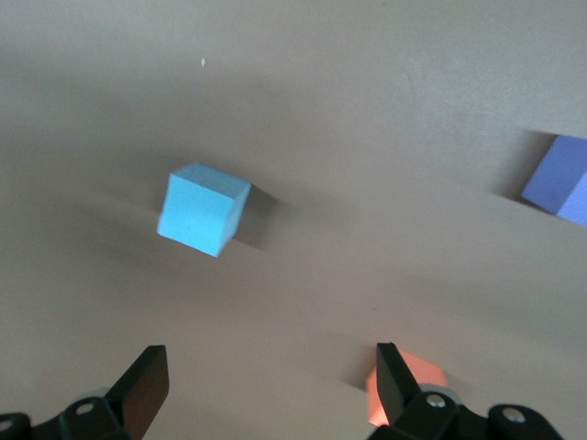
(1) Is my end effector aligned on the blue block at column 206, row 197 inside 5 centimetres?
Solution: No.
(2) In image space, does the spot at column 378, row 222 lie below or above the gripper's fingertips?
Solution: Above.
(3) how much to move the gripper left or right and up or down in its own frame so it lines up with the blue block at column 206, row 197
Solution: Left by 6.4 centimetres and up by 6.3 centimetres.
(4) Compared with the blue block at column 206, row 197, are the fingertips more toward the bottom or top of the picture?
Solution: Bottom.
